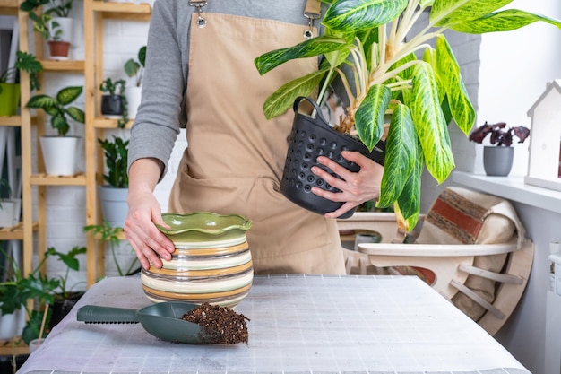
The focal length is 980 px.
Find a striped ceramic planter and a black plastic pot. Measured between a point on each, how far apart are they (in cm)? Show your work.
Striped ceramic planter: pixel (203, 261), depth ≈ 151.0 cm
Black plastic pot: pixel (306, 155), depth ≈ 166.6 cm
Offset across the image ≈ 23.3 cm
Depth offset = 166.6 - 151.0 = 15.6 cm
Straight-line distance = √(offset across the image² + depth offset²) = √(23.3² + 15.6²) = 28.0 cm
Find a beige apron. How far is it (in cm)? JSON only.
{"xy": [248, 144], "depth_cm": 195.3}
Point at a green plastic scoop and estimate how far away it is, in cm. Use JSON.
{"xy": [151, 319], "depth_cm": 143.6}
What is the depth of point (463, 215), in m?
2.854
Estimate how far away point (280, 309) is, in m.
1.613
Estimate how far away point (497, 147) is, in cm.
292.9
